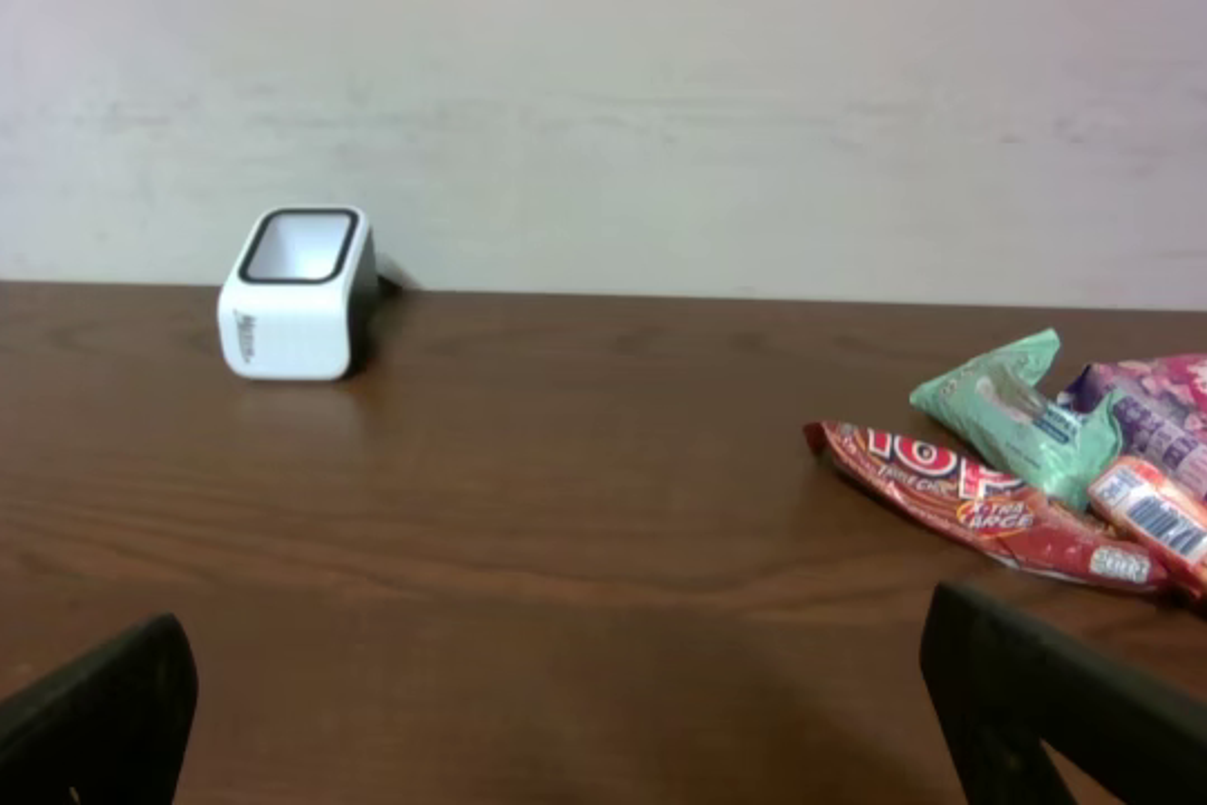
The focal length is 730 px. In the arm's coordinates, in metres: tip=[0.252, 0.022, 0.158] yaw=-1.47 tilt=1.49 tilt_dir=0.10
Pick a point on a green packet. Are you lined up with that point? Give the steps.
Green packet: at (1053, 446)
Going straight down, the gripper lands: below the image
Error right in the image ≈ 0.257 m
Error up in the image ≈ 0.243 m
Image right, in the arm's axes = (cos(yaw), sin(yaw)) = (cos(-1.47), sin(-1.47)) = (0.101, -0.995)
Image up, in the arm's axes = (-sin(yaw), cos(yaw)) = (0.995, 0.101)
Move = error right · image right + error up · image up = 0.257 · (0.101, -0.995) + 0.243 · (0.995, 0.101) = (0.268, -0.231) m
New position = tip + move = (0.252, 0.022) + (0.268, -0.231) = (0.520, -0.209) m
Length of the move = √(0.268² + (-0.231)²) = 0.354 m
Lined up (within 0.02 m)? 0.354 ≥ 0.02, so no
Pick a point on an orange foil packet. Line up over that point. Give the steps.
Orange foil packet: at (964, 499)
Going straight down, the gripper lands: below the image
Error right in the image ≈ 0.205 m
Error up in the image ≈ 0.222 m
Image right, in the arm's axes = (cos(yaw), sin(yaw)) = (cos(-1.47), sin(-1.47)) = (0.101, -0.995)
Image up, in the arm's axes = (-sin(yaw), cos(yaw)) = (0.995, 0.101)
Move = error right · image right + error up · image up = 0.205 · (0.101, -0.995) + 0.222 · (0.995, 0.101) = (0.242, -0.182) m
New position = tip + move = (0.252, 0.022) + (0.242, -0.182) = (0.494, -0.160) m
Length of the move = √(0.242² + (-0.182)²) = 0.303 m
Lined up before the move (within 0.02 m)? 0.303 ≥ 0.02, so no
